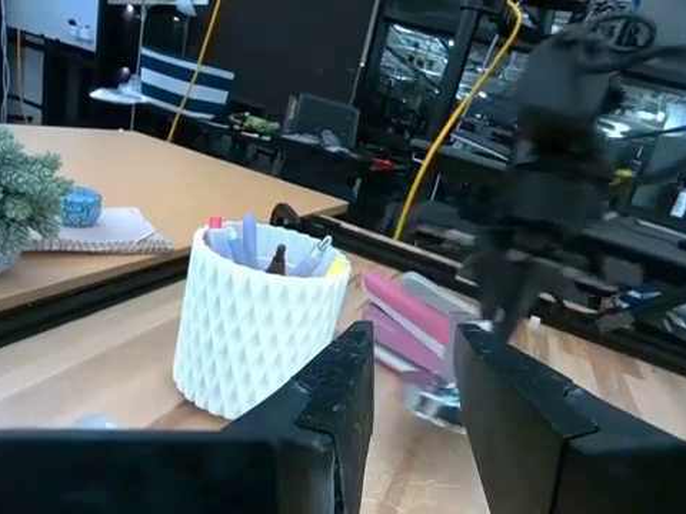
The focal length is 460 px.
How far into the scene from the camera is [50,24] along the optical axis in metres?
3.618

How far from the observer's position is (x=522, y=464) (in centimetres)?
6.7

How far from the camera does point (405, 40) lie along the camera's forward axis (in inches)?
115.96

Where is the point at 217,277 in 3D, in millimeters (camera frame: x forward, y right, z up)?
(318, -84, -14)

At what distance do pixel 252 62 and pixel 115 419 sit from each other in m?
2.460

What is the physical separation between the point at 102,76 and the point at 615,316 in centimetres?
404.6

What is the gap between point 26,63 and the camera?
3648 millimetres

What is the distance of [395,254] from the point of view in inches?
31.13

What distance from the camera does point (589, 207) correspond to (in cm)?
31.1

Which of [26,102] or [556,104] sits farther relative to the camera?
[26,102]

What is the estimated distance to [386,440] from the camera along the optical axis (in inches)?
13.99

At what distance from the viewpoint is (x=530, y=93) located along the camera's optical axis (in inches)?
12.26

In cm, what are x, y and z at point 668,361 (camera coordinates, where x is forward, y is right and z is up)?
(62.8, 45.9, -14.8)

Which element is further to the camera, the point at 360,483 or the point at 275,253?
the point at 275,253

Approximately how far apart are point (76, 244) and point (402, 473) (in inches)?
17.94

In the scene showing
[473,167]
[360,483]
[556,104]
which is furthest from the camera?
[473,167]

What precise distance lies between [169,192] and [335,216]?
1.213 ft

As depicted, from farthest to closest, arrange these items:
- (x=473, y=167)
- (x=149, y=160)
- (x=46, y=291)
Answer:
(x=149, y=160) → (x=473, y=167) → (x=46, y=291)

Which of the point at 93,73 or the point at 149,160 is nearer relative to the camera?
the point at 149,160

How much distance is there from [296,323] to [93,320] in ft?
0.709

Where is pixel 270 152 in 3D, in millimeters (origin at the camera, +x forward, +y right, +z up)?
(2356, -361, 530)

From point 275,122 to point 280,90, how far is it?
17.0cm

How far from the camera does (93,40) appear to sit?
361.7 cm
